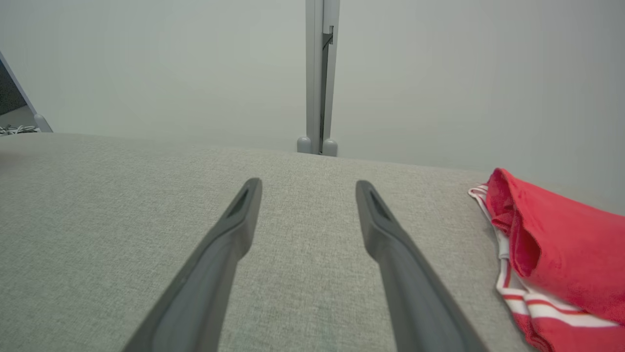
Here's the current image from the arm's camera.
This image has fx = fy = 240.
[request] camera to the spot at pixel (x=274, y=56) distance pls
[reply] 0.531 meters.
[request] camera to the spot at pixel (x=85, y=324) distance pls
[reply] 0.148 meters.
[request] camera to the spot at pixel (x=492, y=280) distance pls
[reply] 0.181 meters.
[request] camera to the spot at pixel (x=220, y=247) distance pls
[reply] 0.071 meters.
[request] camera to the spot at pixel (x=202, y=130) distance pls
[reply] 0.686 meters.
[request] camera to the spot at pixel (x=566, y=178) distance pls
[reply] 0.541 meters.
